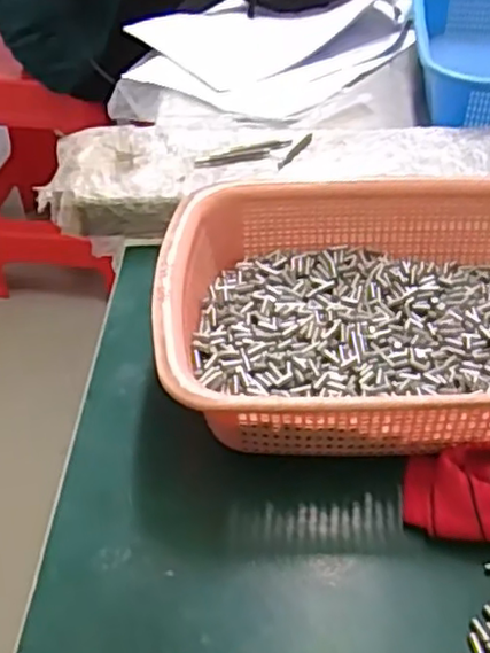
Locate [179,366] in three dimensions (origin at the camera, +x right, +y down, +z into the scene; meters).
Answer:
(-0.035, 0.022, 0.400)

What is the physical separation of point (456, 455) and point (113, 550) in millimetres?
198

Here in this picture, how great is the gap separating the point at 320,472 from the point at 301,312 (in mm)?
112

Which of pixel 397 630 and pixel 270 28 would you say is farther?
pixel 270 28

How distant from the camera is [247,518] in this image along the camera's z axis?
0.420 m

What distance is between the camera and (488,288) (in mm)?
528

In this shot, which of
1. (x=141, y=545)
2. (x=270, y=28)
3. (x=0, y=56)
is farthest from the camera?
(x=0, y=56)

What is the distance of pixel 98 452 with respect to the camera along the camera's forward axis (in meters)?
0.452

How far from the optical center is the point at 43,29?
1375 millimetres

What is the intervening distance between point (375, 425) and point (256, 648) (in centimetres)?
13.4

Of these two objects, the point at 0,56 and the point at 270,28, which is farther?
the point at 0,56

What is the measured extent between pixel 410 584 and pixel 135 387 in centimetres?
21.6

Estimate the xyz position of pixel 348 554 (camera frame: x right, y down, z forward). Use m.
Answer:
(0.058, 0.128, 0.403)

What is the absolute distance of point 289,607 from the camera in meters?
0.374

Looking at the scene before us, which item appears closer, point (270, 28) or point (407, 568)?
point (407, 568)

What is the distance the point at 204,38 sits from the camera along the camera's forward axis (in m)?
0.971

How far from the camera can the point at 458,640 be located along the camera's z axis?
0.350 meters

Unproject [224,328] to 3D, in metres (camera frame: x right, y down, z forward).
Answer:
(-0.013, 0.002, 0.474)

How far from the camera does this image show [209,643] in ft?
1.180

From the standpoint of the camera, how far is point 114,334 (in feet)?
1.724

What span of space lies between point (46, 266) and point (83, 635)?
1447mm

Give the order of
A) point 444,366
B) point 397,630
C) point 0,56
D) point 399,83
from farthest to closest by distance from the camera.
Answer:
point 0,56
point 399,83
point 444,366
point 397,630

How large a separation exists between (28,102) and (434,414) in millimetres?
1218
